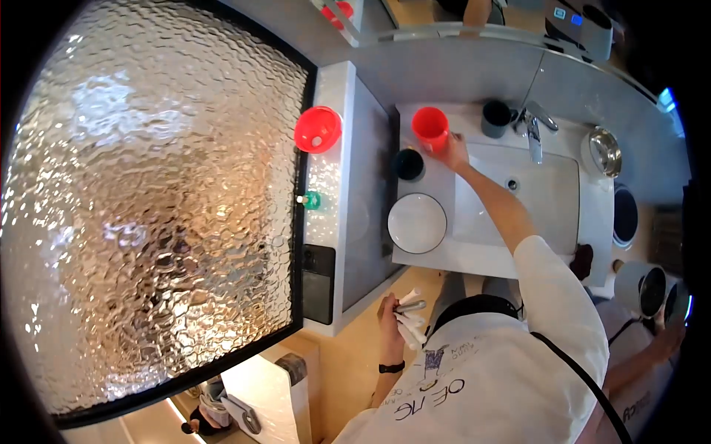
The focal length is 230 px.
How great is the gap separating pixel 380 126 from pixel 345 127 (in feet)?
0.848

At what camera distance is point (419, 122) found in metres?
0.469

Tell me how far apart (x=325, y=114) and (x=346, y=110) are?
46 millimetres

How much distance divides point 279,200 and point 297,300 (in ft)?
0.723

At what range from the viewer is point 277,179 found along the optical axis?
0.402 metres

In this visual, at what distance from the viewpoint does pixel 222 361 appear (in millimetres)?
303

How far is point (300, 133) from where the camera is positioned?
16.22 inches

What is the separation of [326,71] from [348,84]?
7.5cm

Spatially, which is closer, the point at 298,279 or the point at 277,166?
the point at 277,166

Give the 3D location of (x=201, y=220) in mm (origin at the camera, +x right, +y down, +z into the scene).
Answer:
(-209, -22, 275)

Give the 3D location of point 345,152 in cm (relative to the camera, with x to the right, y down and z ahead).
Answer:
(-0.8, -16.4, 42.8)

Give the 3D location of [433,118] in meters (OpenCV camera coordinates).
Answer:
(0.199, -0.278, 0.459)

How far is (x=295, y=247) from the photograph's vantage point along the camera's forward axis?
0.467m

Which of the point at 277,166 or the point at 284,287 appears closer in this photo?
the point at 277,166

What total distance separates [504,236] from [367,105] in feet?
1.567

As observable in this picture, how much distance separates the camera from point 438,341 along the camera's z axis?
438mm

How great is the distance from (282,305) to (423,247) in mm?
424

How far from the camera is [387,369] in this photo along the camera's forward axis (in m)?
0.446

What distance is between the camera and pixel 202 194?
0.269 m

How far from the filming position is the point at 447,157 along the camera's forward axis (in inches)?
20.77
